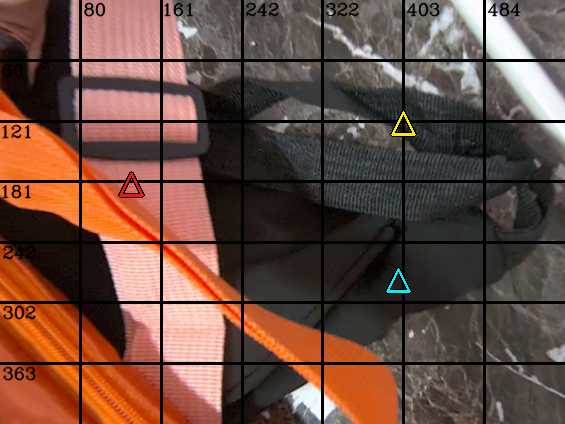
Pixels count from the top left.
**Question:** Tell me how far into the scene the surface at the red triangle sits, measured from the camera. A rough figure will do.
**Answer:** 16 centimetres.

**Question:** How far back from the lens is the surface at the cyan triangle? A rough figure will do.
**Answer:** 15 centimetres.

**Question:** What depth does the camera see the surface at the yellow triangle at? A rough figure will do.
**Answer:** 16 centimetres.

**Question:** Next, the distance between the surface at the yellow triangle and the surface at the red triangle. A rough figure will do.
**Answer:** 10 centimetres.

